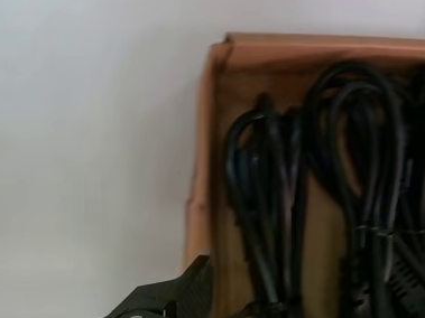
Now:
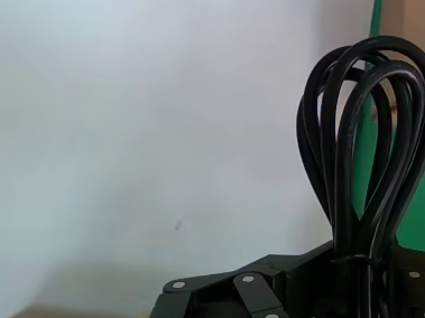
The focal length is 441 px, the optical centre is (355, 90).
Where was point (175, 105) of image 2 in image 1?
out of view
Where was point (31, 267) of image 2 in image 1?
[182, 28]
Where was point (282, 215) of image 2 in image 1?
out of view
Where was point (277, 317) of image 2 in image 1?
on the gripper
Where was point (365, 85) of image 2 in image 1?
moved
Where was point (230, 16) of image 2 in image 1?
out of view
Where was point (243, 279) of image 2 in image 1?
on the gripper
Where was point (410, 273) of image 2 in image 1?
on the gripper
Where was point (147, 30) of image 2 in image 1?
out of view
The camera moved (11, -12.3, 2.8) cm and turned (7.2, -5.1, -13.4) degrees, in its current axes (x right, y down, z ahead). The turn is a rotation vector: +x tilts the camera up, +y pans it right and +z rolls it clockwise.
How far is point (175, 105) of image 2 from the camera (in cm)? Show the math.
In image 1: out of view, so can't triangulate
Estimated depth ≈ 29.1 cm
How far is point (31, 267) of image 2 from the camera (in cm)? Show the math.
In image 1: (182, 28)
Lens distortion: too large to triangulate
Estimated depth ≈ 24.5 cm
